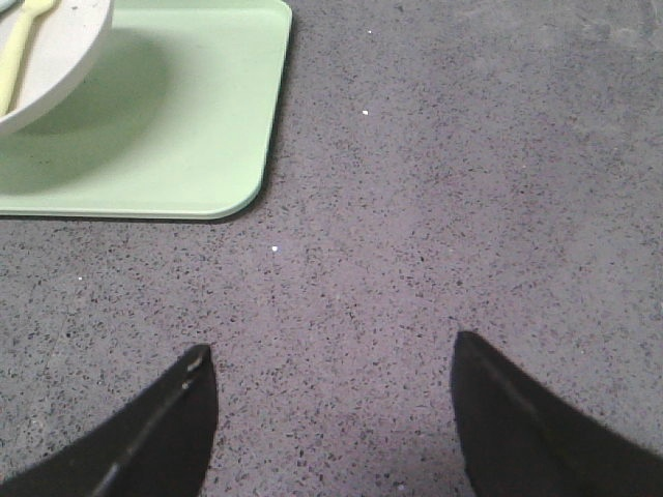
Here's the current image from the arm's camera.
Q: How far is the surface at x=420, y=113 from the surface at x=238, y=280? Round it.
A: Just about 19 centimetres.
Q: What margin of depth does the surface at x=420, y=113 have over the surface at x=238, y=280? Round it.
A: About 8 centimetres further away.
Q: Where along the depth axis is the surface at x=512, y=80, counting from the camera? Round it.
A: Around 42 centimetres.
Q: What's the additional depth of the surface at x=222, y=17 compared with the surface at x=214, y=253? Round it.
A: by 16 centimetres
Q: I want to know how far the surface at x=336, y=473 is from the camera. Round it.
A: It's about 25 centimetres away.
Q: Tell me the distance between the surface at x=222, y=17 and the surface at x=336, y=473. Round it.
A: 42 centimetres
